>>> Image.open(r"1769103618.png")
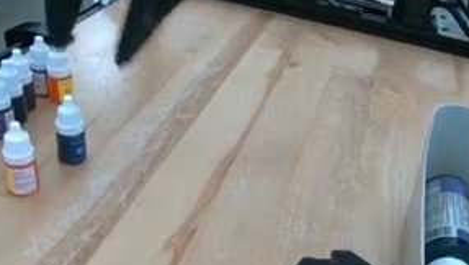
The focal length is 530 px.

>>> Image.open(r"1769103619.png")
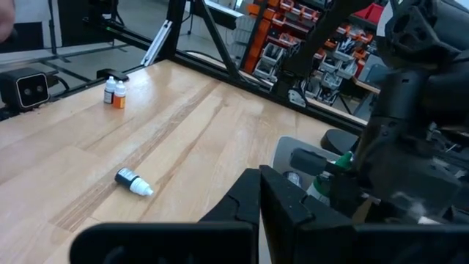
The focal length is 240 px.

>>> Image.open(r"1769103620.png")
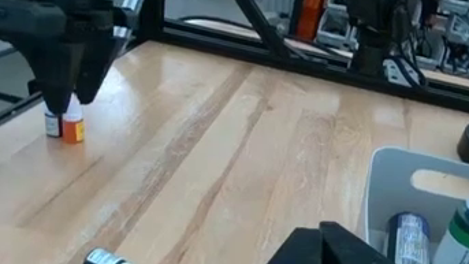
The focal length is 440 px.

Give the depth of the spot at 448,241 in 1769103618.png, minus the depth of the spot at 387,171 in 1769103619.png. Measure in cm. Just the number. 8.6
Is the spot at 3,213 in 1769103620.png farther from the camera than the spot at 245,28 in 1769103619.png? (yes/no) no
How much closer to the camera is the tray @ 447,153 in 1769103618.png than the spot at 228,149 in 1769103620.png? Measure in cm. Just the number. 12.4
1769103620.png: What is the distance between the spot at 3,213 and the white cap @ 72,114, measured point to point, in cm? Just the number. 12.0
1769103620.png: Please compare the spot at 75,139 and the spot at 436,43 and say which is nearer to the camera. spot at 75,139
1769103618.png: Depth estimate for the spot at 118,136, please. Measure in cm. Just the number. 41.6
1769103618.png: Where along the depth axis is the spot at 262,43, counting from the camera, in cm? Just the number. 61.6
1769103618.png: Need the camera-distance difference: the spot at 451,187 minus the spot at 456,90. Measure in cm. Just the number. -23.1
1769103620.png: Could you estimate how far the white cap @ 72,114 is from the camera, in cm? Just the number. 43.5
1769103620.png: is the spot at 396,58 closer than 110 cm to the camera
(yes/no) yes
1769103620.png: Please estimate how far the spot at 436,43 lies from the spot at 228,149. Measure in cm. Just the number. 195.2
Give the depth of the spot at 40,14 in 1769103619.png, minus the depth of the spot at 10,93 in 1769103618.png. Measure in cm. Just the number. 152.6
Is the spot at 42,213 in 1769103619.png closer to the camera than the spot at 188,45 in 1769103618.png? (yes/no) yes
